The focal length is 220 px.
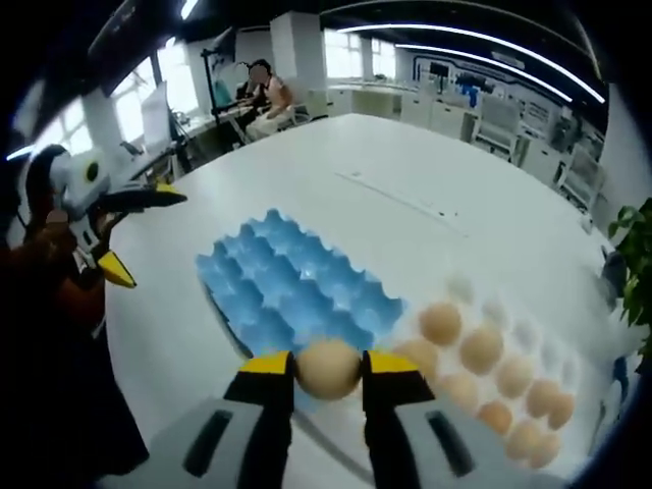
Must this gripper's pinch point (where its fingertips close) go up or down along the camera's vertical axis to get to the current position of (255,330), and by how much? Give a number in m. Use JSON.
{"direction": "down", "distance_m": 0.021}

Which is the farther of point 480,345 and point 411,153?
point 411,153

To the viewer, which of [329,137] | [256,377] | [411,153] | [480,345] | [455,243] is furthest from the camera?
[329,137]

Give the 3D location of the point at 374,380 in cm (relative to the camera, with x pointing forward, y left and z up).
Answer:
(7.6, -1.9, -5.3)

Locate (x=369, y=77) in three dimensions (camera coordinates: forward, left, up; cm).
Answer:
(432.2, -110.4, 475.9)

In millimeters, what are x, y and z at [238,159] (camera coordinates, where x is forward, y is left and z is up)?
(583, 281, 291)

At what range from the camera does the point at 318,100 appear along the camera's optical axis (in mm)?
3025

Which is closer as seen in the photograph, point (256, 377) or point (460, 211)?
point (256, 377)

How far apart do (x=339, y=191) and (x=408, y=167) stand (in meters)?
0.203

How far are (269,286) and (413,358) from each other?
0.162 metres

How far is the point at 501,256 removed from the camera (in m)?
0.263

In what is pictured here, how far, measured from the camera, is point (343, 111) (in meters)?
2.697

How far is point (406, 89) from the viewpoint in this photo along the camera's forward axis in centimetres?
342.2

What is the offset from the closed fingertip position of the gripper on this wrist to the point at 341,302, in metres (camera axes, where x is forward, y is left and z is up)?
(0.075, -0.001, 0.007)

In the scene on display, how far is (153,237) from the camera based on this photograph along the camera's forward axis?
0.352 m

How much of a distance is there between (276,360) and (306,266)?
0.518ft

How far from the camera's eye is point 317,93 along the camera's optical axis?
2.929 metres

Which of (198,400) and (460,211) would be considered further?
(460,211)

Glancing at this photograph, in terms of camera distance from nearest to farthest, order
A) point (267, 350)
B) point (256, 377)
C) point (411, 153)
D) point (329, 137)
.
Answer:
1. point (256, 377)
2. point (267, 350)
3. point (411, 153)
4. point (329, 137)

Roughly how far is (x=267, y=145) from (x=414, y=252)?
614mm

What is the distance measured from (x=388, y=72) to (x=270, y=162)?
643.3cm

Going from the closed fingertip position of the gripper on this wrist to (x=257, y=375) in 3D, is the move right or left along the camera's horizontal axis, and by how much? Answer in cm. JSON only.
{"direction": "left", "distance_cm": 4.1}

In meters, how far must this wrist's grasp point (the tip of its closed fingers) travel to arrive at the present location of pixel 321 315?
0.081

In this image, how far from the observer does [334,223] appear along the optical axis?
33.2 centimetres

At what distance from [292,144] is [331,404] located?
0.690 m

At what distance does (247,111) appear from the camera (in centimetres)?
174.8

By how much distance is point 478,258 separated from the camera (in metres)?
0.266
